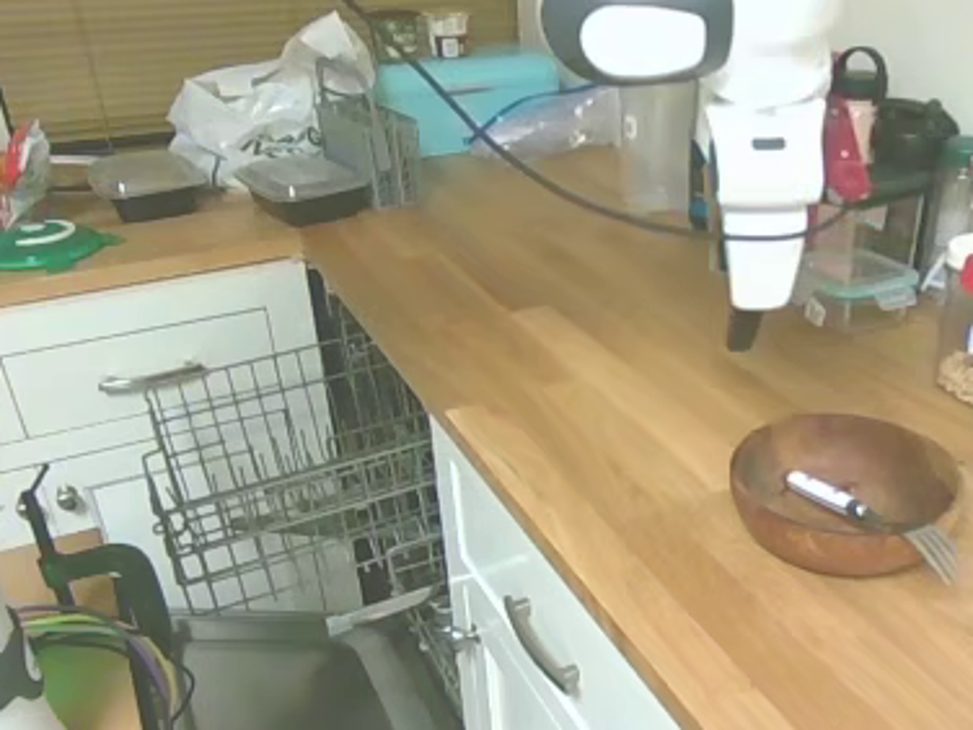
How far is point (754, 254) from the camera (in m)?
0.628
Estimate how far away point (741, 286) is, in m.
0.646
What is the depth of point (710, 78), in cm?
60.8
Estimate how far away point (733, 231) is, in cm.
62.1
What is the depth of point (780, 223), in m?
0.619
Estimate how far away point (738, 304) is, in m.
0.657
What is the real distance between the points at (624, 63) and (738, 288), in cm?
15.8
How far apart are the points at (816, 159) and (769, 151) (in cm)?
2.9
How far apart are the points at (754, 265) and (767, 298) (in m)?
0.029
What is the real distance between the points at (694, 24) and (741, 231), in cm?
12.6
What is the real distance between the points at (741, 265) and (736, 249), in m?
0.012
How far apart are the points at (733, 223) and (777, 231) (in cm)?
2.8
